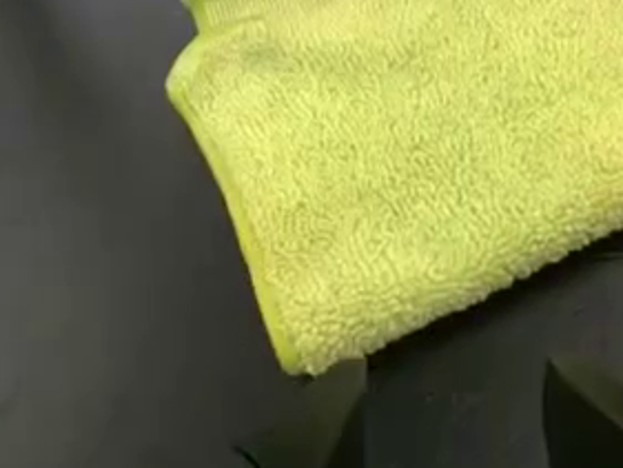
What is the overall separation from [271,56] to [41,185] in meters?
0.090

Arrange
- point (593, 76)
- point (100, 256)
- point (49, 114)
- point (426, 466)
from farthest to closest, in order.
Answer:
point (49, 114), point (100, 256), point (593, 76), point (426, 466)

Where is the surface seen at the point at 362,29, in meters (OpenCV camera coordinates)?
(0.016, -0.062, 0.223)

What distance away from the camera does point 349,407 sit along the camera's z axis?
8.6 cm

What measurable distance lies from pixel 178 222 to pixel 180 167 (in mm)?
22

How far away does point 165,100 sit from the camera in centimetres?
25.4

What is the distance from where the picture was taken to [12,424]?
0.652 ft

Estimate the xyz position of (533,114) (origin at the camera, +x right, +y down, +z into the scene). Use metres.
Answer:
(0.057, -0.031, 0.181)

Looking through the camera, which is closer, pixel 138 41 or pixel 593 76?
pixel 593 76

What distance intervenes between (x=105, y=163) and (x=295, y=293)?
0.104m

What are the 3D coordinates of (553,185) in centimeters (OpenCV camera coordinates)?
(5.7, -1.2, 16.6)

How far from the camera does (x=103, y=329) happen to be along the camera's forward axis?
206 mm

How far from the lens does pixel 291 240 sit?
0.183 m

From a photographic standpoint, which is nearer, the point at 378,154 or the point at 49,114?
the point at 378,154

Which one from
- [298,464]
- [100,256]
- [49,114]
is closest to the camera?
[298,464]

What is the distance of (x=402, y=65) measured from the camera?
20.8 cm

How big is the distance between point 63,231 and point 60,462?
0.252ft

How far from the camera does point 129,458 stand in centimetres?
18.0

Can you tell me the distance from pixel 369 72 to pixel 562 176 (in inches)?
2.72

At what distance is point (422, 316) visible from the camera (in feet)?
0.532

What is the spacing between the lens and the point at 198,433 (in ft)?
0.581

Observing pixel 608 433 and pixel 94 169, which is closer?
pixel 608 433

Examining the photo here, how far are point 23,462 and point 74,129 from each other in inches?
4.70
